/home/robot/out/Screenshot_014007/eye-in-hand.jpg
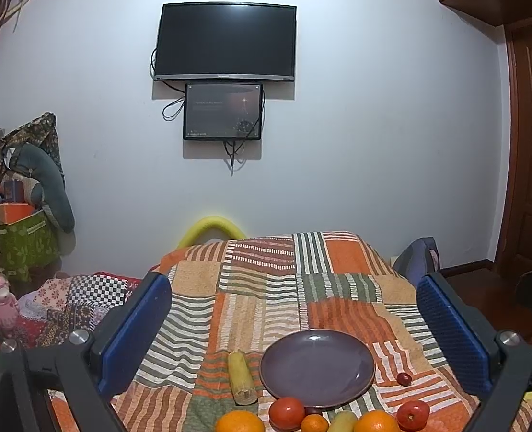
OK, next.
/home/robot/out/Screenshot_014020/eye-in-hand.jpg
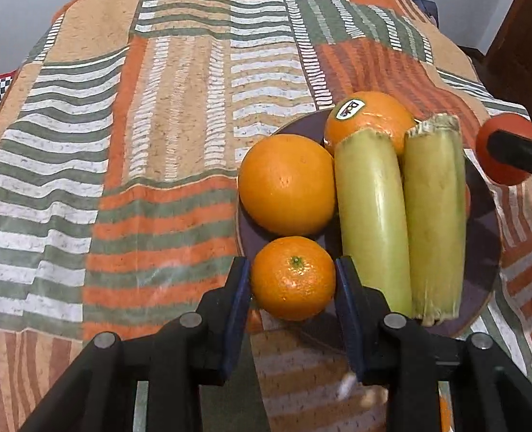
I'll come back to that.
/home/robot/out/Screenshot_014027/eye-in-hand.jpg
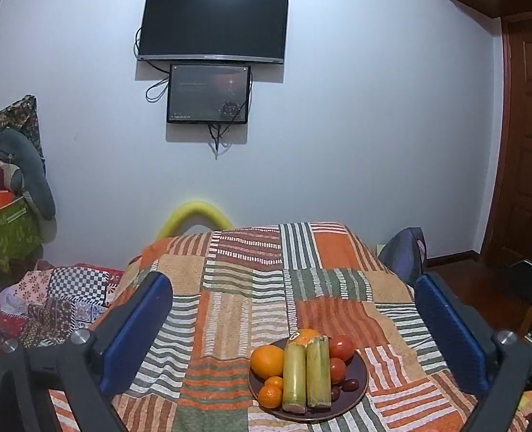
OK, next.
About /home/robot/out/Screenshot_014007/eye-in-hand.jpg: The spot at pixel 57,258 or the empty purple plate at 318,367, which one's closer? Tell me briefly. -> Looks like the empty purple plate at 318,367.
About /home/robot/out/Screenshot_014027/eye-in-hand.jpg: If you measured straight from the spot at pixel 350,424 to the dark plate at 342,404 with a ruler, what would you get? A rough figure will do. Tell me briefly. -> Best guess: 4 cm.
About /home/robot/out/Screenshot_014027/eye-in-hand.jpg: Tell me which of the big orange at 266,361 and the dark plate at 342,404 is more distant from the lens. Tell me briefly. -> The farther one is the big orange.
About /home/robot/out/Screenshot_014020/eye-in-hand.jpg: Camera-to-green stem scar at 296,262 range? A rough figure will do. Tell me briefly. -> It's 10 cm away.
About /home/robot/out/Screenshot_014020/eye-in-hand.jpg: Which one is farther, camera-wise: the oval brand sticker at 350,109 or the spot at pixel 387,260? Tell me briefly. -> the oval brand sticker at 350,109
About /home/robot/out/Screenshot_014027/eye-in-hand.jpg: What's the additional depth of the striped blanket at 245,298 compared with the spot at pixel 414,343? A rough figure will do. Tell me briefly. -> 17 cm farther.
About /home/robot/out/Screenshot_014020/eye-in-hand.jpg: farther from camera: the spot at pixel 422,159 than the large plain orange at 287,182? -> No
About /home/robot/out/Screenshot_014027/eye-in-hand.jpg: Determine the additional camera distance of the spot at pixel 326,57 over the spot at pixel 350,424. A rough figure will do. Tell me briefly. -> About 105 cm.
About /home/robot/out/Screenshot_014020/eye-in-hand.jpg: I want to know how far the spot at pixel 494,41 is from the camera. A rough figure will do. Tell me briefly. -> Close to 131 cm.
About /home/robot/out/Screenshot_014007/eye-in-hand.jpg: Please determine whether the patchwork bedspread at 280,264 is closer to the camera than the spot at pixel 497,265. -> Yes
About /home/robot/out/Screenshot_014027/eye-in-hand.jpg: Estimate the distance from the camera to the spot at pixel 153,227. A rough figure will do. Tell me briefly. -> I'd say 152 cm.
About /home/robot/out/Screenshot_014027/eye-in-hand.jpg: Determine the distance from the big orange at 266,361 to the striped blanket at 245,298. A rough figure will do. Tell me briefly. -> About 24 cm apart.
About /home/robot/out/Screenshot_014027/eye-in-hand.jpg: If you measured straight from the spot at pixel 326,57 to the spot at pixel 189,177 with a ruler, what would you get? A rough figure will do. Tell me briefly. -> Estimated: 95 cm.
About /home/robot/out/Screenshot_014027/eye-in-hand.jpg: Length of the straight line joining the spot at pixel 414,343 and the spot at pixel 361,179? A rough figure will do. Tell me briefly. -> About 127 cm, straight-line.
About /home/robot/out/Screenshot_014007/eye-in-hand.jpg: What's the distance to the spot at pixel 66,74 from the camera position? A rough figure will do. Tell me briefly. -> Roughly 127 cm from the viewpoint.
